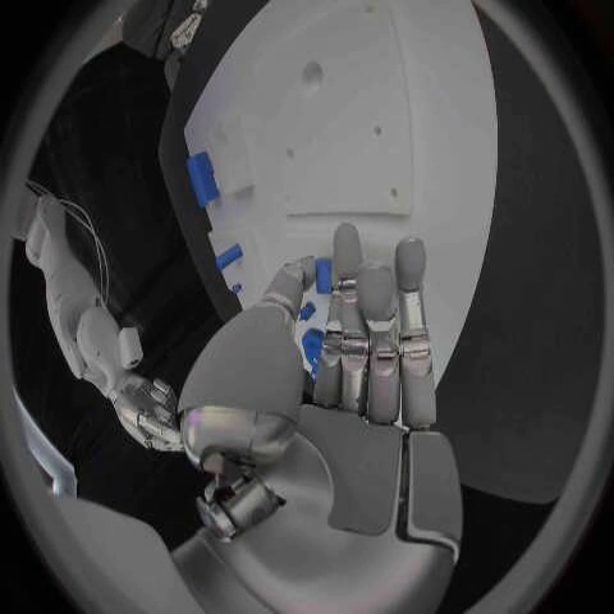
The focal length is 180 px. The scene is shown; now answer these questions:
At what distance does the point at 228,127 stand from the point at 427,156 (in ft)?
0.56

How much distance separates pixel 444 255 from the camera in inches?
3.84

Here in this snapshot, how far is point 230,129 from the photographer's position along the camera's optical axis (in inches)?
5.00

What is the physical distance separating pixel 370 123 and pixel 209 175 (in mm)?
206

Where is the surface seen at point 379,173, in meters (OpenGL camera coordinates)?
(0.044, 0.068, -0.094)

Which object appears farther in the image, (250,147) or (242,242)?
(242,242)

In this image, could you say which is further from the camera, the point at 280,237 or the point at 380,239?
the point at 280,237

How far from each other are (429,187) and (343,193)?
59 millimetres

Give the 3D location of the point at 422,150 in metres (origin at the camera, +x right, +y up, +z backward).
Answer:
(0.068, 0.076, -0.077)

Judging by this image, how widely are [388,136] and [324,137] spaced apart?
45mm

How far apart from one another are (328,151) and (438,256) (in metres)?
0.10

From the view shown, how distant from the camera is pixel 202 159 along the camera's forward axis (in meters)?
0.17

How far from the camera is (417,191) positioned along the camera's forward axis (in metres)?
0.09

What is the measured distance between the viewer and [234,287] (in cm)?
27.8

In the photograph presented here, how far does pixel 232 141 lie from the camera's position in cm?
13.4

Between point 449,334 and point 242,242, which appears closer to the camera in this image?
point 449,334

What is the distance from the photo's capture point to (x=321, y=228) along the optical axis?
0.14m

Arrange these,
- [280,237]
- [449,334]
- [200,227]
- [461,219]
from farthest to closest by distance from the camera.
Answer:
[200,227]
[280,237]
[449,334]
[461,219]

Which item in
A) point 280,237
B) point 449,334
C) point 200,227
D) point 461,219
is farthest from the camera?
point 200,227

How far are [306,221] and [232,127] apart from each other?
0.11 metres

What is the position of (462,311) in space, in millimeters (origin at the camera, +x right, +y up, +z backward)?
(114, -3, -102)

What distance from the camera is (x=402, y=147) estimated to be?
7.9 cm

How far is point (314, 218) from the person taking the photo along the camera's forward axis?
0.467ft
